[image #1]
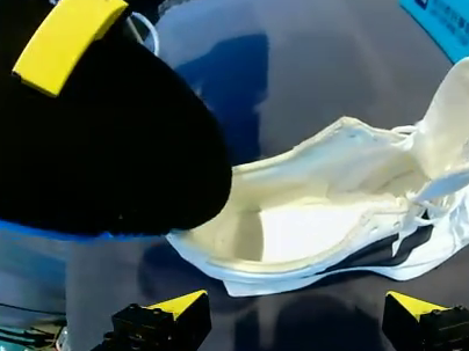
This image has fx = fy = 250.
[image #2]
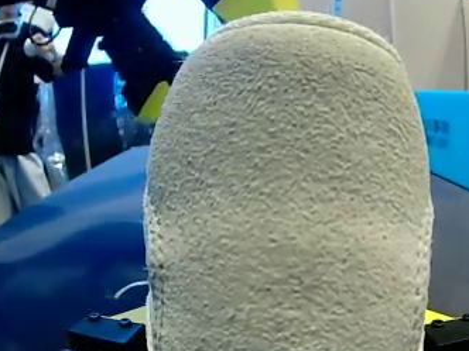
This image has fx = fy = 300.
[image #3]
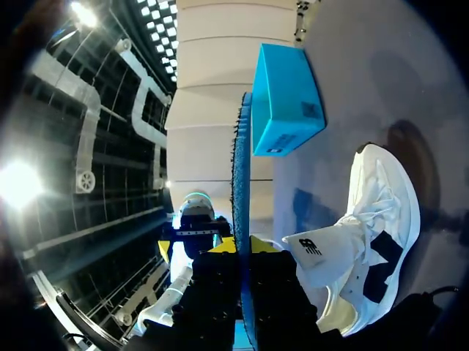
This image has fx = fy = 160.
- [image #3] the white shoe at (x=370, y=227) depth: 11.9 cm.
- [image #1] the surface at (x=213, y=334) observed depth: 19.3 cm.
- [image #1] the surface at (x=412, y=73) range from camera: 27.0 cm.
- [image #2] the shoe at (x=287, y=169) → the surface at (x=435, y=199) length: 33.8 cm.
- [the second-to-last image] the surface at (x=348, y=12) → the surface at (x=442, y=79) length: 81.6 cm.
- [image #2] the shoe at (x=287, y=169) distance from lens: 5.8 cm.
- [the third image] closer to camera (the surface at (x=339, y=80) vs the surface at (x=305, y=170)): The surface at (x=339, y=80).
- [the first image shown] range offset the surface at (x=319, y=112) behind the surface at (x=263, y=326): 9.0 cm.
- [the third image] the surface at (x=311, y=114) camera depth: 32.1 cm.
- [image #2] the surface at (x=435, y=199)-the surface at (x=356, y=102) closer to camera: The surface at (x=356, y=102).
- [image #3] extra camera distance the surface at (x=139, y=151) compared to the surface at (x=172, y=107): 317.4 cm.
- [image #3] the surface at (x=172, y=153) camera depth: 178.7 cm.
